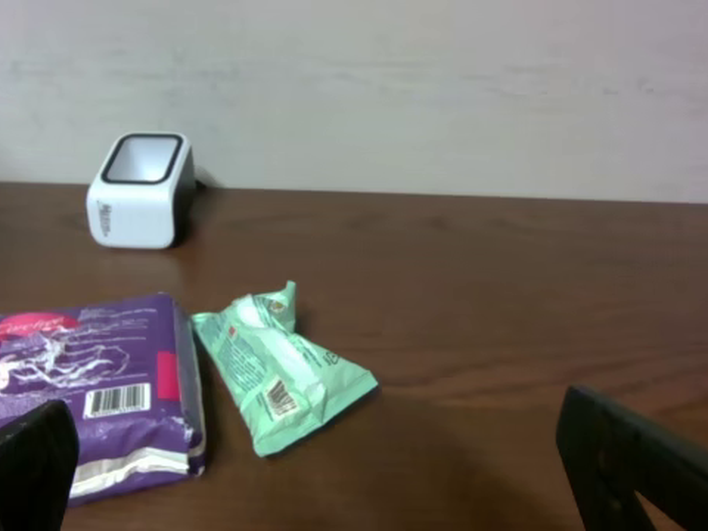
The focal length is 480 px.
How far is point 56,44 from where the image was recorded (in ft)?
1.697

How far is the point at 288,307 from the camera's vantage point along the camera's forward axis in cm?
33.0

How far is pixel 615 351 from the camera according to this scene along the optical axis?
1.228 feet

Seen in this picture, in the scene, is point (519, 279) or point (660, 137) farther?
point (660, 137)

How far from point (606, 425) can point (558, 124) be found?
0.549 meters

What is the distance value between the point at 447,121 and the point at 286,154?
7.62 inches

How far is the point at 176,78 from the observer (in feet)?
1.763

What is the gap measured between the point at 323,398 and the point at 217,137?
1.328ft

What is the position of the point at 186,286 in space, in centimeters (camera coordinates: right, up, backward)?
(-15.1, -1.9, -41.7)

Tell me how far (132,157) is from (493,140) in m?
0.407

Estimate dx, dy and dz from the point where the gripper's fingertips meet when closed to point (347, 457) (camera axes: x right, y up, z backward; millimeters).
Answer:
(5, -77, -185)

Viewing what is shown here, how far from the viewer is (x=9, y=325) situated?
10.80 inches

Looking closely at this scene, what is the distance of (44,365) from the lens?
0.807 feet

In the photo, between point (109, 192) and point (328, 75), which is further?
point (328, 75)

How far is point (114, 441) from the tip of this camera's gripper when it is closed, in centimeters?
17.6

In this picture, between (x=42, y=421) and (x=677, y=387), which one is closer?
(x=42, y=421)

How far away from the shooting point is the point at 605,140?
1.891 feet

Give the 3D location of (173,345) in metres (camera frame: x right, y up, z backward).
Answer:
(-0.107, -0.047, -0.274)

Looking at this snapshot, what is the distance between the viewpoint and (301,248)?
0.483 m

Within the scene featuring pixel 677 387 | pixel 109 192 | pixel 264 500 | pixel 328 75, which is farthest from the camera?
pixel 328 75

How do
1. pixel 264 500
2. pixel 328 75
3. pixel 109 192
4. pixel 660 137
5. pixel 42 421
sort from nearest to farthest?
1. pixel 42 421
2. pixel 264 500
3. pixel 109 192
4. pixel 328 75
5. pixel 660 137

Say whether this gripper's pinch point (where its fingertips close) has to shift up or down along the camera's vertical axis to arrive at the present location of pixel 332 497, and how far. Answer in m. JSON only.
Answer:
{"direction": "down", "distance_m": 0.090}

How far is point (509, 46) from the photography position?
0.523 meters

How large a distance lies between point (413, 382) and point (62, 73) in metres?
0.533

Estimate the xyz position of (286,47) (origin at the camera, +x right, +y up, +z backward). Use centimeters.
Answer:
(-7.5, 24.1, -52.2)

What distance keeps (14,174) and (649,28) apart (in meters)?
0.771

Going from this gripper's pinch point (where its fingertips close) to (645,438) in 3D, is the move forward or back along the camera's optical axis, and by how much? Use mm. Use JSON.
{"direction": "back", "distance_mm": 17}
